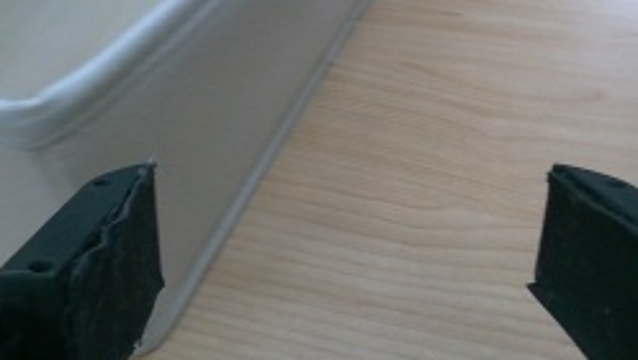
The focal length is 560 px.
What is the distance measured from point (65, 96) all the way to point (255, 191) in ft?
0.401

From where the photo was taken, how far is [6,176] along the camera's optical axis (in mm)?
131

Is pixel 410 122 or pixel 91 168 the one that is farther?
pixel 410 122

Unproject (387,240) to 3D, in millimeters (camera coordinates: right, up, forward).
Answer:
(26, -23, 216)

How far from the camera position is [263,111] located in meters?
0.228

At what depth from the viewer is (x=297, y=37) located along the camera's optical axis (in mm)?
238

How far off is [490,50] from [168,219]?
0.678ft

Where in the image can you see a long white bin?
(91, 47)

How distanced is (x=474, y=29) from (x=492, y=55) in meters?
0.026

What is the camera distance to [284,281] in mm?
204

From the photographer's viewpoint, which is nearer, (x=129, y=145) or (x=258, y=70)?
(x=129, y=145)

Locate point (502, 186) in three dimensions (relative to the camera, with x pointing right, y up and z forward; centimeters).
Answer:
(7.6, -0.2, 23.5)

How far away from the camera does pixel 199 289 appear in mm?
202

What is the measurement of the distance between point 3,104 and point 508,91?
230mm

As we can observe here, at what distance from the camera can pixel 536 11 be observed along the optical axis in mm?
329

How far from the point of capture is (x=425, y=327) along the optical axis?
0.627 feet

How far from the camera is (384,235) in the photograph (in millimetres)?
218

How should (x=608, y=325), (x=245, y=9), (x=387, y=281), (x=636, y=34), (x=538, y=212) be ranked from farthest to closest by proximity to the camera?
(x=636, y=34), (x=538, y=212), (x=387, y=281), (x=245, y=9), (x=608, y=325)
